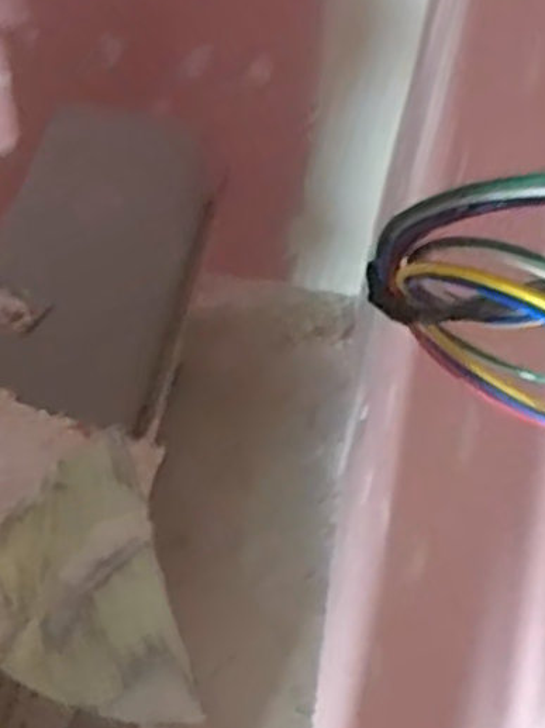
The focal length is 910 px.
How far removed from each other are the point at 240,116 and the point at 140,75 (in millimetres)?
270

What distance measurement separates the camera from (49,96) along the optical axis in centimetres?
222.4

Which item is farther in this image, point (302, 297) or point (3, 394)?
point (302, 297)

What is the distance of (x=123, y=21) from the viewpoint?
83.95 inches

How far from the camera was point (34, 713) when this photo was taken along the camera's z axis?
137.0 cm

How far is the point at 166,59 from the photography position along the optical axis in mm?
2211

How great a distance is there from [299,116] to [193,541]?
1093 millimetres

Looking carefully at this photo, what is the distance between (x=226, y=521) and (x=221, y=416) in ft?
1.042

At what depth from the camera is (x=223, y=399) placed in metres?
2.314

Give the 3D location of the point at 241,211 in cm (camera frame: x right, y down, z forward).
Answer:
(-8.7, -40.5, 245.6)

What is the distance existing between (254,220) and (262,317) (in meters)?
0.269

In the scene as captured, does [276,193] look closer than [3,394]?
No

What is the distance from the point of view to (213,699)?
1.732 metres

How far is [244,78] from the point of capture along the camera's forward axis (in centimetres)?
227.1

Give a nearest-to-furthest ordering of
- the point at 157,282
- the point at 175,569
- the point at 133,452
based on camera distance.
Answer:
the point at 133,452
the point at 157,282
the point at 175,569

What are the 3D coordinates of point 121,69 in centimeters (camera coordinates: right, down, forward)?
(-36.6, -70.7, 220.5)

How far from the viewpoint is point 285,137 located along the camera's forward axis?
2.376 m

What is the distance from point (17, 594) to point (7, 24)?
201.1cm

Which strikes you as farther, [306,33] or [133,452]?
[306,33]

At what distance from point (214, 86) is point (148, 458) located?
120.3 centimetres

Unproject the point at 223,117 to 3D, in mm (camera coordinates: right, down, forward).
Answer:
(-129, -618, 2321)

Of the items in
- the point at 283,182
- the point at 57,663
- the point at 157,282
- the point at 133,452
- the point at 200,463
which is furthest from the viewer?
the point at 283,182

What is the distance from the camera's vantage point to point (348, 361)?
2270mm
